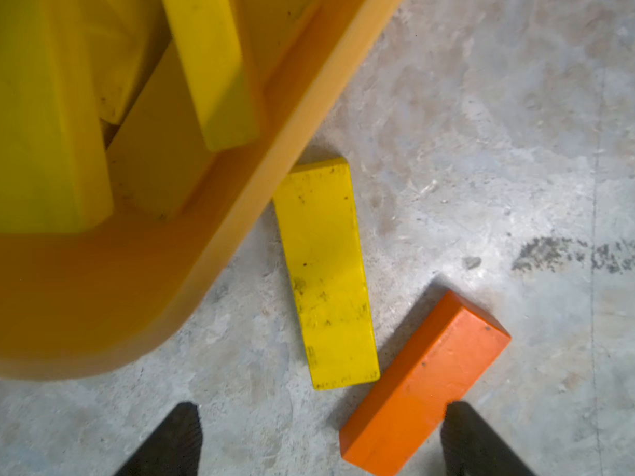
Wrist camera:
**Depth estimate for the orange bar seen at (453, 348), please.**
approx. 5.8 in

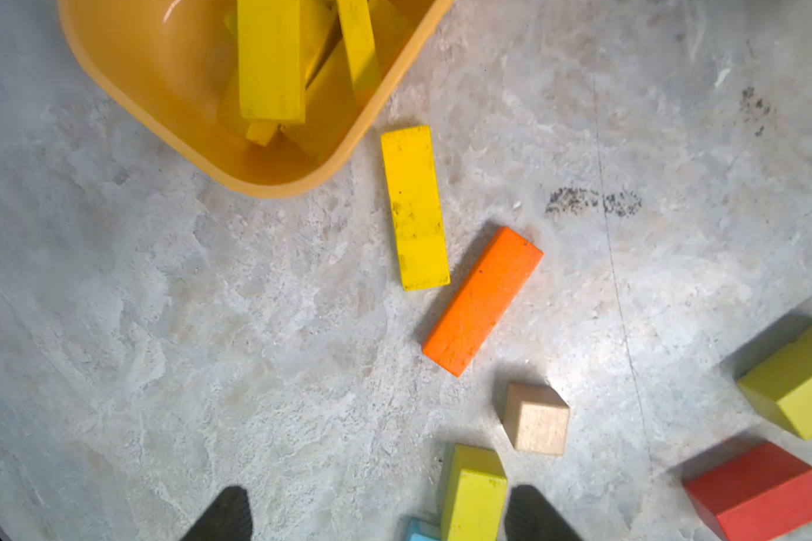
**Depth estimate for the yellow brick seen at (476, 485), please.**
approx. 9.4 in

